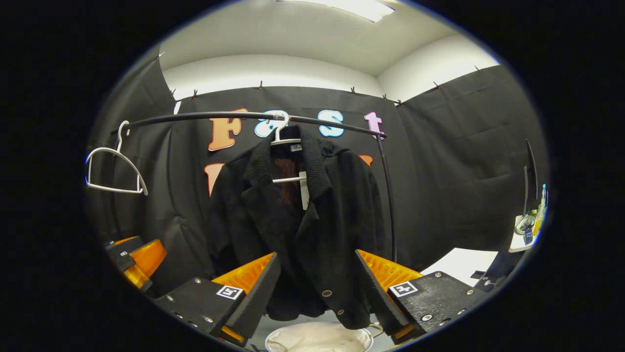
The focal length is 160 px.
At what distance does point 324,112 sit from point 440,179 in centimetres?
118.6

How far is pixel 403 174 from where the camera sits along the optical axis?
1200 mm

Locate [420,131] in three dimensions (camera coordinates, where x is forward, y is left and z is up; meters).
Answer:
(1.188, -1.036, 0.526)

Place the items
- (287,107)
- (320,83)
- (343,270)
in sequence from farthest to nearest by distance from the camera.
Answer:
(320,83), (287,107), (343,270)

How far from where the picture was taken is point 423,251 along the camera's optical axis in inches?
43.27

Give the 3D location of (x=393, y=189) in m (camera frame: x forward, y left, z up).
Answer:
(1.143, -0.648, -0.093)

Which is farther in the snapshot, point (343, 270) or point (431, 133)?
point (431, 133)

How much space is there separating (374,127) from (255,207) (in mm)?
1219

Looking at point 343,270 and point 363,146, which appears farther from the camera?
point 363,146

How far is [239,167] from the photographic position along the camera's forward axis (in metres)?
0.368

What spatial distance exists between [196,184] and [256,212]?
0.754 meters

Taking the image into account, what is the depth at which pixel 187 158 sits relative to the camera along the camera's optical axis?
756 millimetres

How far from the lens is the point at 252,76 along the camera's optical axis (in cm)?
128.5

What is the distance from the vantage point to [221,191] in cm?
35.4

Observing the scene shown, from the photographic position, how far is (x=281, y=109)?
1003 mm

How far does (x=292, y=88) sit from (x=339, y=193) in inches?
45.53

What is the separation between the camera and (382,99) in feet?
4.280

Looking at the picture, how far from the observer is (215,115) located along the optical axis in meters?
0.287

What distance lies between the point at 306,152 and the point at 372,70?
2.540 meters

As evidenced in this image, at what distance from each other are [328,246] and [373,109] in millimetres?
1388

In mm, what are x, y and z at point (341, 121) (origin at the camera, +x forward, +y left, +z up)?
(1115, -216, 513)

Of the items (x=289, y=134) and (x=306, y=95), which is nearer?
(x=289, y=134)

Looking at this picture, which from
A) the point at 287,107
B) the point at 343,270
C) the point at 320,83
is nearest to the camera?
the point at 343,270
